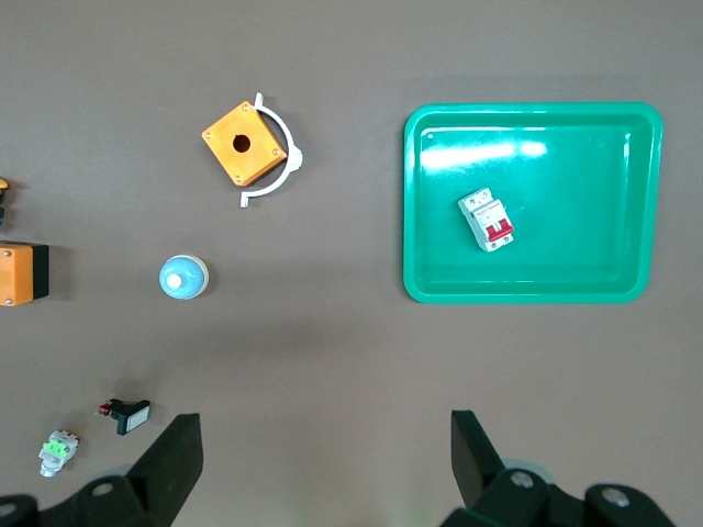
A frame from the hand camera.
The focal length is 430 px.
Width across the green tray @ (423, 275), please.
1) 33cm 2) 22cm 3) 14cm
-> 1
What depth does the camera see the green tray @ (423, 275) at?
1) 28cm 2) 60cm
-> 2
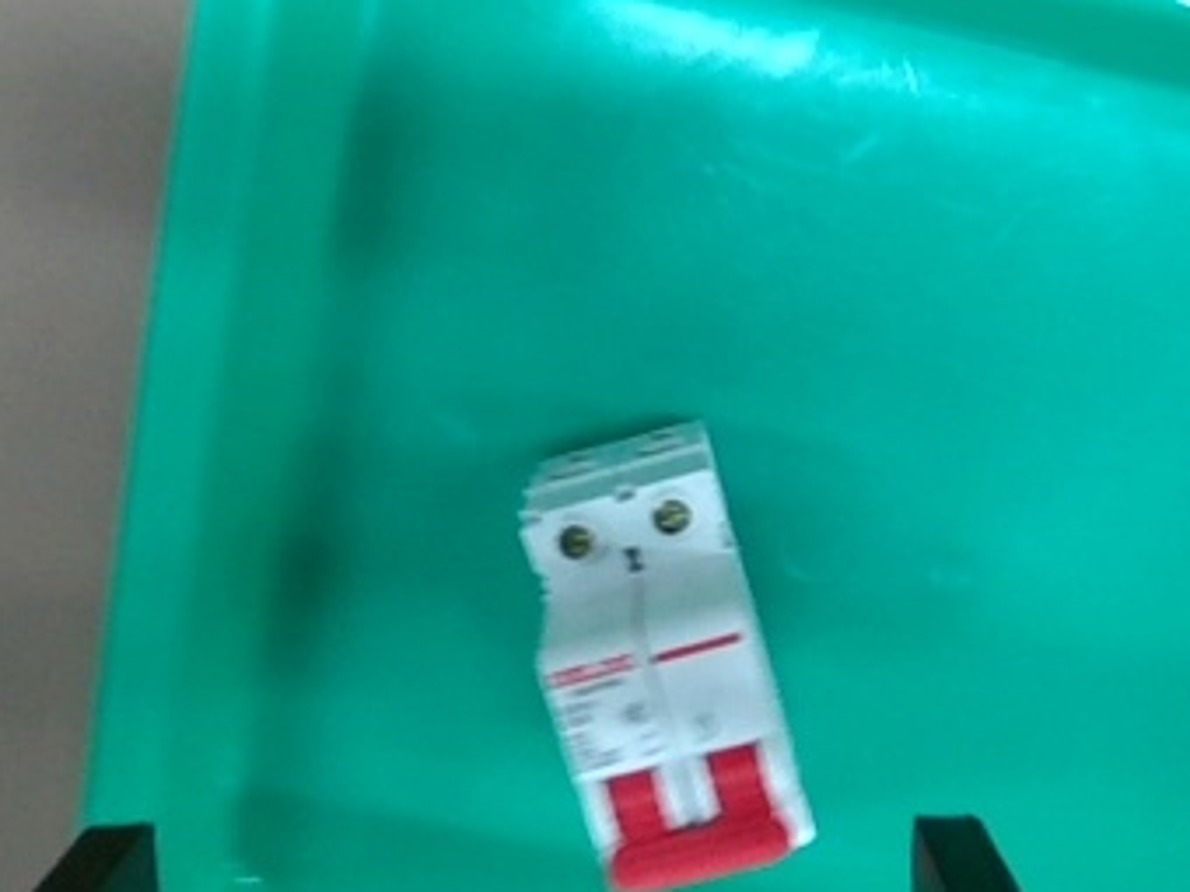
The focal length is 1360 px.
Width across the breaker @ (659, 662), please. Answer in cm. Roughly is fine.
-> 4cm
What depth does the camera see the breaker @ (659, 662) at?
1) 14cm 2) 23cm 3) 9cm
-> 2
